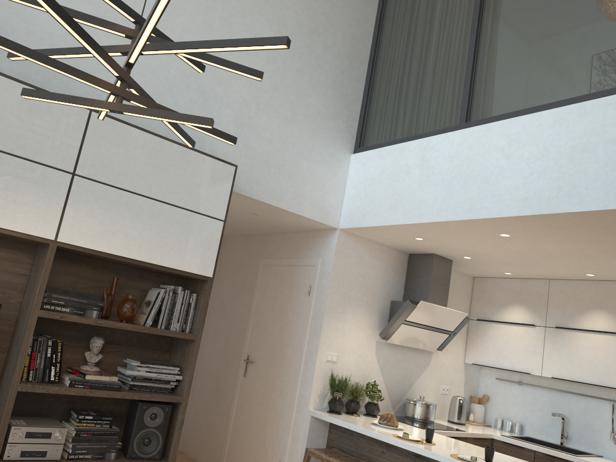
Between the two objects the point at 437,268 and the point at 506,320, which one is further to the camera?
the point at 506,320

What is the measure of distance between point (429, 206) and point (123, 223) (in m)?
2.16

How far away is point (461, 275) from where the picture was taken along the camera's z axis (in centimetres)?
581

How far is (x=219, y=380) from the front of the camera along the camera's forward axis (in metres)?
5.56

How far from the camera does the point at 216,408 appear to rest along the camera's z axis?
5468 mm

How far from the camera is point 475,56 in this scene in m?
4.08

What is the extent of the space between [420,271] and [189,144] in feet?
11.3

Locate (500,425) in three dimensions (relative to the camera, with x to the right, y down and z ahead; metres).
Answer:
(1.98, 2.00, 5.50)

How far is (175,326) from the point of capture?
3473mm

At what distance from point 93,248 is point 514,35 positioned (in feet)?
10.5

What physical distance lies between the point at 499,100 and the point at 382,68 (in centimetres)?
142

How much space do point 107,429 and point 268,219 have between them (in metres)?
2.28

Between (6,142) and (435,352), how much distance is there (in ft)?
14.1

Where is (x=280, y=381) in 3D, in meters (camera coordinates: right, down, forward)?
(-0.25, 1.35, 4.79)

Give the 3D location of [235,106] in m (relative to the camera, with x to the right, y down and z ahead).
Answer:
(-0.56, -0.96, 4.10)

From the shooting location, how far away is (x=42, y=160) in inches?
115

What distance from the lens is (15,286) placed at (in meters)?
3.10

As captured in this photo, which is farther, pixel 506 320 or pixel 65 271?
pixel 506 320

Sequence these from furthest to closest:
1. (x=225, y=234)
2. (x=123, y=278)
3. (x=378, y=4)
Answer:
1. (x=225, y=234)
2. (x=378, y=4)
3. (x=123, y=278)

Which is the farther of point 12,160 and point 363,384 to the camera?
point 363,384

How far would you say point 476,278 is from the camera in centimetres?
594

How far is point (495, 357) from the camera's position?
551 cm

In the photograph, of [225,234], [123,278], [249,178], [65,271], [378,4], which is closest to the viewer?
[65,271]
